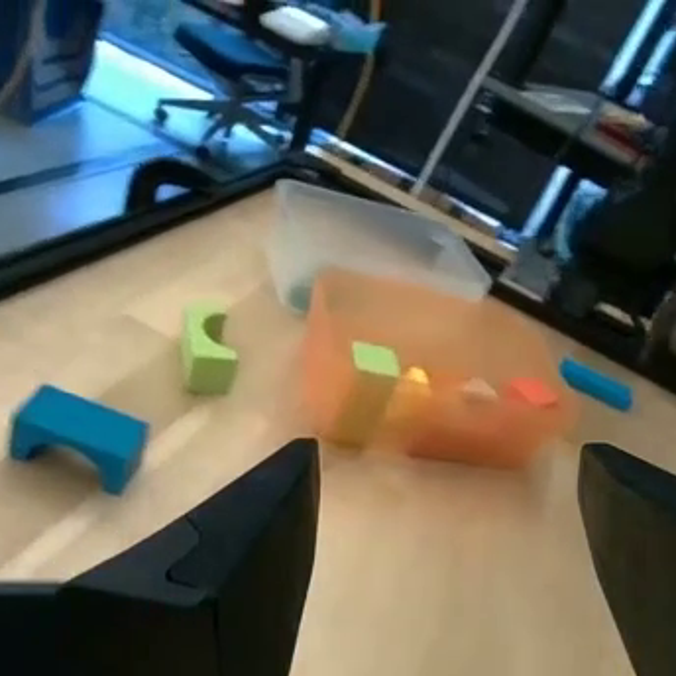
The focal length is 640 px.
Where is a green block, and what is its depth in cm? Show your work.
Pixel: (207, 348)
Edges: (181, 349), (234, 349)
Size in the image = 234 - 181 = 53 px
True size: about 3.4 cm
Distance = focal length * true size / size in the image = 640 * 3.4 / 53 = 41.1 cm
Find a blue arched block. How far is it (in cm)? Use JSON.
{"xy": [79, 433], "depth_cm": 32.0}
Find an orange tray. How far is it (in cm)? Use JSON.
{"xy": [417, 384], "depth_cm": 40.7}
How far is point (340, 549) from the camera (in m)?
0.360
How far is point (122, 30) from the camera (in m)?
3.477
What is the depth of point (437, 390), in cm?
40.9
